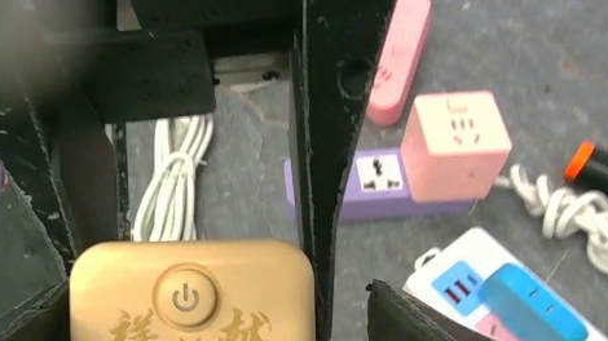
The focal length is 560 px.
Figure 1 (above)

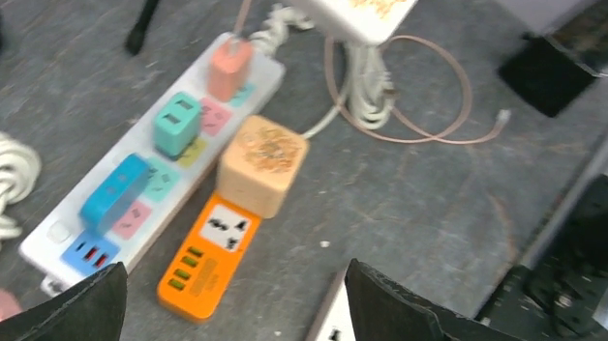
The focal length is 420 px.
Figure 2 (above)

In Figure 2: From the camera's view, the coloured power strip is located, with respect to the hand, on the left.
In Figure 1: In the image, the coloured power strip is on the right.
